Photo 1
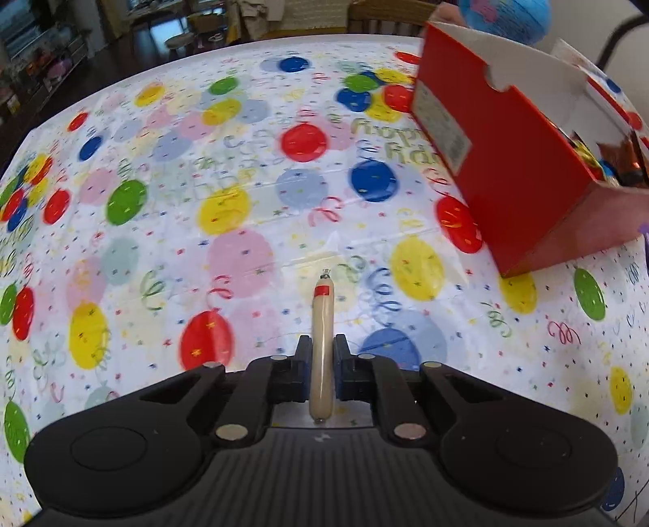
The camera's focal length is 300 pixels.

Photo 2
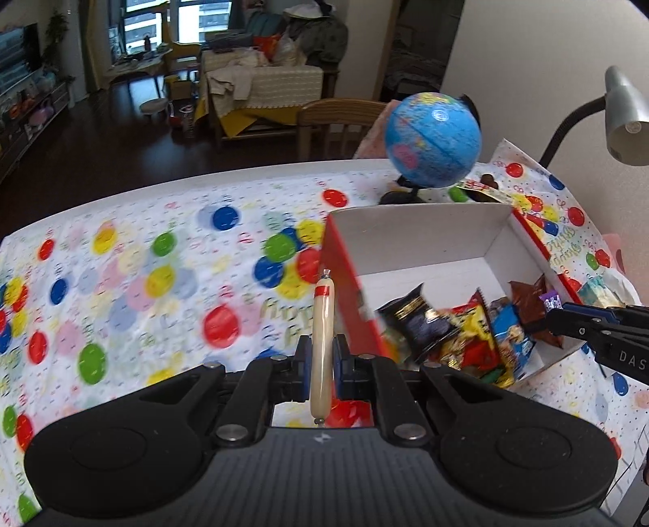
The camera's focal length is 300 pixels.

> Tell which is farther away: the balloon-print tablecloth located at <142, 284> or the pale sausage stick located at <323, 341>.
balloon-print tablecloth
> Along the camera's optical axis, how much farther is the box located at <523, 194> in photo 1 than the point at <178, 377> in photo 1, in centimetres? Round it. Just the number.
7
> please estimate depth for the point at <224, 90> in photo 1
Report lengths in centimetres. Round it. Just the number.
30
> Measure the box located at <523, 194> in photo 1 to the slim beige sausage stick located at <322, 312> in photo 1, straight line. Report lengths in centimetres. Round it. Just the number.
15
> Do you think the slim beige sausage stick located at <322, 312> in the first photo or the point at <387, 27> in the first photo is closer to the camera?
slim beige sausage stick located at <322, 312> in the first photo
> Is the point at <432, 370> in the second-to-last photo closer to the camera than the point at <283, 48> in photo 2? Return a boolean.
true
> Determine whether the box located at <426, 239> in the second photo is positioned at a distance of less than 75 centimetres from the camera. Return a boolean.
true
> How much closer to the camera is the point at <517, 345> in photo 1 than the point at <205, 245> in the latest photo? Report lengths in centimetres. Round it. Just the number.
22
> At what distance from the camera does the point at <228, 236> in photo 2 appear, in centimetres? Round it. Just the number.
41
